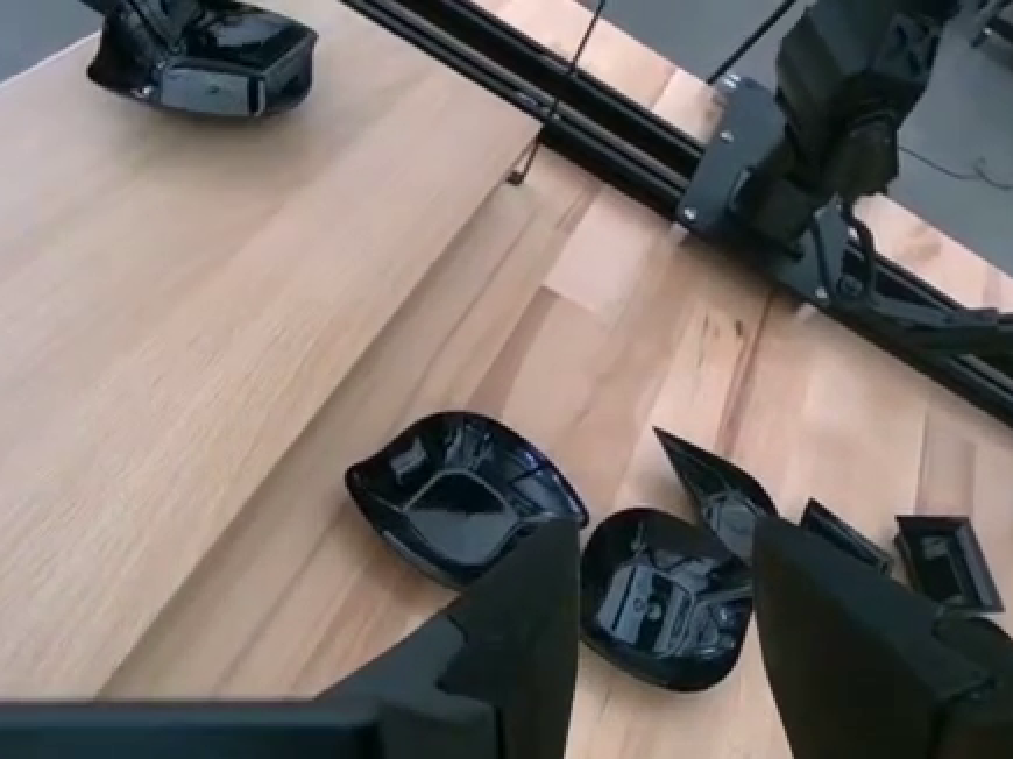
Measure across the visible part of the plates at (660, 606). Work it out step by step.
True size: about 8.0 cm
Endpoints: (637, 677), (688, 522)
Size in the image = sqrt((688 - 637)^2 + (677 - 522)^2) = 163 px
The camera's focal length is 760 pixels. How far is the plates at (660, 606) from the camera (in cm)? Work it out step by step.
Distance = focal length * true size / size in the image = 760 * 8.0 / 163 = 37.3 cm
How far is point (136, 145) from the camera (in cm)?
33.9
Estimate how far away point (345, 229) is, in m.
0.36
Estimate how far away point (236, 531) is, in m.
0.32
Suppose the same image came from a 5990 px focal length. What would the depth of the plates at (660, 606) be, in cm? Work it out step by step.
Distance = focal length * true size / size in the image = 5990 * 8.0 / 163 = 294.0 cm
